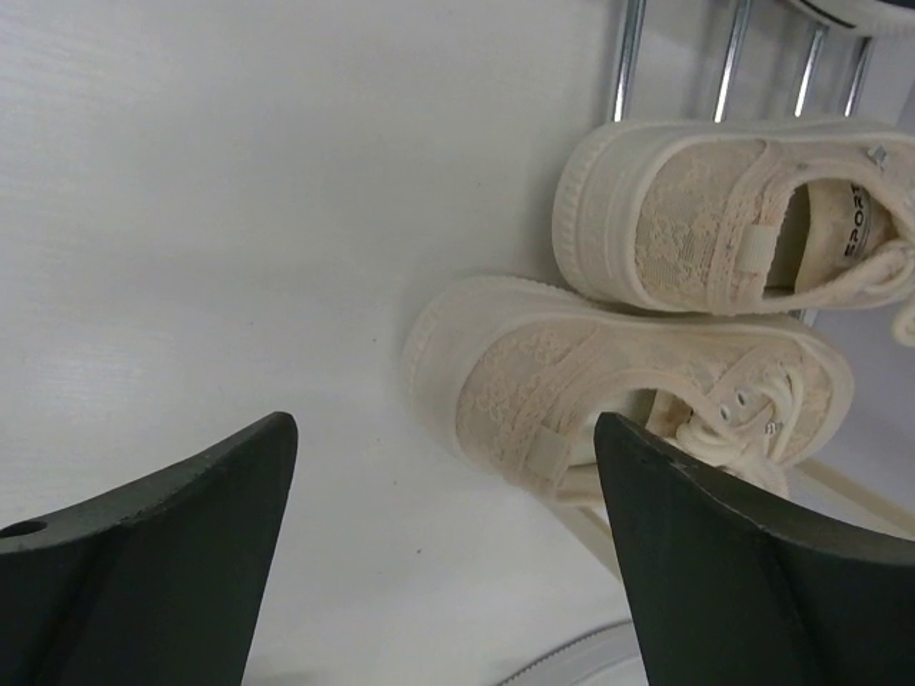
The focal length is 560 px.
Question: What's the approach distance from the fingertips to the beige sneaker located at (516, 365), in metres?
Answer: about 0.060 metres

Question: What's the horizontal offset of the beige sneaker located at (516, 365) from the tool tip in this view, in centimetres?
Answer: right 2.8 centimetres

